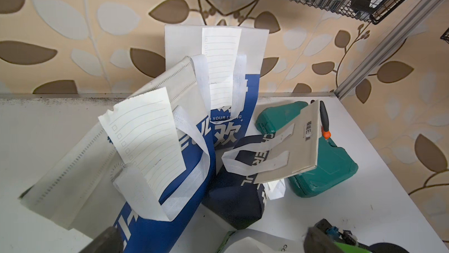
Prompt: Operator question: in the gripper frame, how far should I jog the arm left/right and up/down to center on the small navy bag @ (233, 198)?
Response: right 1.3 inches, down 6.0 inches

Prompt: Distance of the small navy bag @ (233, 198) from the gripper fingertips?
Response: about 9.2 inches

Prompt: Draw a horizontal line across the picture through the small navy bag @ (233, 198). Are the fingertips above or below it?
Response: below

